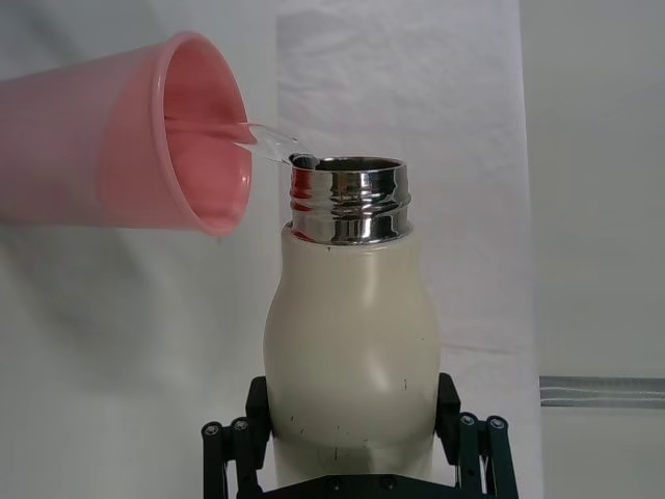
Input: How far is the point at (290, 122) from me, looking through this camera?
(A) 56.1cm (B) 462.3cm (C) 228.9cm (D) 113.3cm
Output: (A)
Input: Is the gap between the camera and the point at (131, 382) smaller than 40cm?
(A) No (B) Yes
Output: (B)
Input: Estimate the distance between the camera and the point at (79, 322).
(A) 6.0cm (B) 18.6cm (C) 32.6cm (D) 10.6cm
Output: (B)
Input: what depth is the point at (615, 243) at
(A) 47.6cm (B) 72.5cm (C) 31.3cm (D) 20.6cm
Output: (B)
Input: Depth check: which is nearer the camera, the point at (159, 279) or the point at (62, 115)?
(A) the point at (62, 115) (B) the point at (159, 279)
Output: (A)
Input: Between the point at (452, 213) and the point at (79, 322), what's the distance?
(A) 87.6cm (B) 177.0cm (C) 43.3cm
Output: (C)
